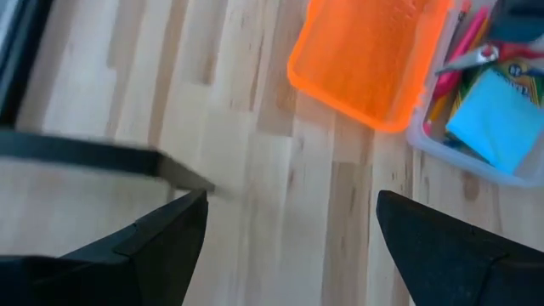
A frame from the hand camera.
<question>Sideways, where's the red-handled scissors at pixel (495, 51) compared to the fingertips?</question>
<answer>right 20.8 cm</answer>
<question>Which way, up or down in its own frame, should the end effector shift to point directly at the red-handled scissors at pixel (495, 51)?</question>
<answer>up</answer>
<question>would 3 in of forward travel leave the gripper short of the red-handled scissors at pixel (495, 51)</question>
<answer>yes</answer>
